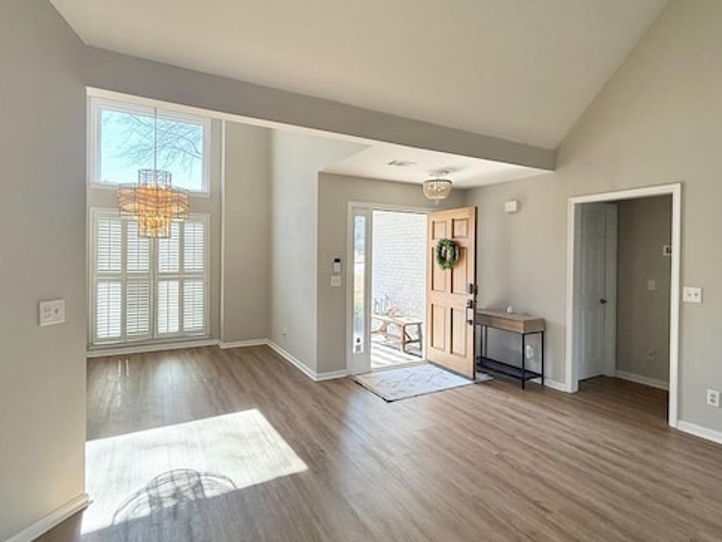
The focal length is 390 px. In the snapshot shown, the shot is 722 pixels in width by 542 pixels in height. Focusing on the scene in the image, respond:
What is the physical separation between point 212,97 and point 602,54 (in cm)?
355

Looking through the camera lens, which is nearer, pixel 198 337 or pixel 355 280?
pixel 355 280

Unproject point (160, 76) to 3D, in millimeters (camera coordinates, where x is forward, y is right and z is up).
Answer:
(2555, -1323, 1290)

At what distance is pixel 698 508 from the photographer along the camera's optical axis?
2.45m

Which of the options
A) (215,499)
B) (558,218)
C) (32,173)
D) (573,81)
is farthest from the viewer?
(558,218)

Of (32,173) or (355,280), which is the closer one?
(32,173)

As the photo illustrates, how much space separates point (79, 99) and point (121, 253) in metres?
4.36

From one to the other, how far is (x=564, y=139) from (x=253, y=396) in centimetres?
455

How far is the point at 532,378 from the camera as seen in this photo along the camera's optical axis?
4.86 metres

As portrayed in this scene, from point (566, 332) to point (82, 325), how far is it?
4.55m

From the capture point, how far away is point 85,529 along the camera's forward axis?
2317mm

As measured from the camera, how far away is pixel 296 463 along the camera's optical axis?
9.88 ft

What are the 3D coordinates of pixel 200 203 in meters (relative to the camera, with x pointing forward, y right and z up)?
(6.68, -2.72, 1.17)

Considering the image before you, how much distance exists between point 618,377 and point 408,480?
151 inches

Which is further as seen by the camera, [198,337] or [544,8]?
[198,337]

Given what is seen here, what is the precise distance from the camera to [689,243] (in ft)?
11.2

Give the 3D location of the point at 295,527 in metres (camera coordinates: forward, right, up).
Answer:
(2.31, -0.37, -1.44)

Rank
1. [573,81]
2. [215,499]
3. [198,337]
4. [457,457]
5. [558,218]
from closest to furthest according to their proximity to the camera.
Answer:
[215,499], [457,457], [573,81], [558,218], [198,337]

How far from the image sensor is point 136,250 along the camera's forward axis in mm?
6254

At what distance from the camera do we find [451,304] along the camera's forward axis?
207 inches

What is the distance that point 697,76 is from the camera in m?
3.27

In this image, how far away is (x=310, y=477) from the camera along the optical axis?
111 inches

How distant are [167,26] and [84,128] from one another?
0.81 m
